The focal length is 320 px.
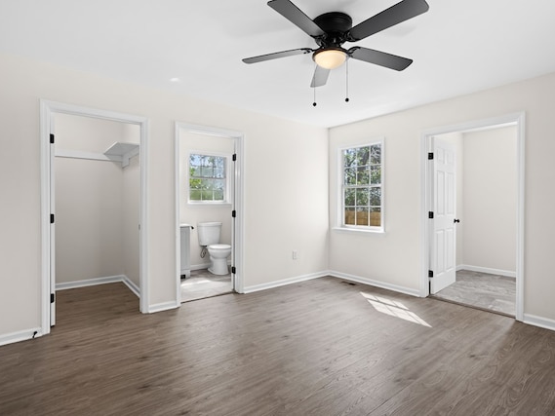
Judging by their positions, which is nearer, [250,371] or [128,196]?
[250,371]

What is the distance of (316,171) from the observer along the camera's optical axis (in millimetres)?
5320

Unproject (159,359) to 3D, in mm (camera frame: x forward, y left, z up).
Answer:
(2493, 943, -1213)

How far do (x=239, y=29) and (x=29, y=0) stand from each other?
1.38 m

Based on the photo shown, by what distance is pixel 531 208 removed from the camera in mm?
3324

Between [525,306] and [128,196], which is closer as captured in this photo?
[525,306]

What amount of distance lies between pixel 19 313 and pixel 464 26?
4.39 metres

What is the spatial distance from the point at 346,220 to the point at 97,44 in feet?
13.7

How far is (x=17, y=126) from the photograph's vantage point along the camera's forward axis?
9.11 feet

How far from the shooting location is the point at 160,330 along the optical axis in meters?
3.05

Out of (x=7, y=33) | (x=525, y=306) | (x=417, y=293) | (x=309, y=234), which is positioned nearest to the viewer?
(x=7, y=33)

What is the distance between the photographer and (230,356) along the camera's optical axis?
101 inches

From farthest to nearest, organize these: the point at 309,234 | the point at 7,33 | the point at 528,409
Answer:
the point at 309,234, the point at 7,33, the point at 528,409

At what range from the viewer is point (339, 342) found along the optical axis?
2.85m

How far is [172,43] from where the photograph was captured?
8.44 feet

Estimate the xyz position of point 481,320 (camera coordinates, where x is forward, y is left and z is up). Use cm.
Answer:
(342, -216, -119)

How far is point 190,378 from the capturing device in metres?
2.24

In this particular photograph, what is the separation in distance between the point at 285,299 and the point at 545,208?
117 inches

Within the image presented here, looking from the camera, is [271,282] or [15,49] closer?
[15,49]

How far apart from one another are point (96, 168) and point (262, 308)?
10.9ft

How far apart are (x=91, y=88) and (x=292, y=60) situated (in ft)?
6.71

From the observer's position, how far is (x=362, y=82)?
133 inches

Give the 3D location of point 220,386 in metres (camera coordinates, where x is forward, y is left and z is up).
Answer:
(2.15, 0.39, -1.22)
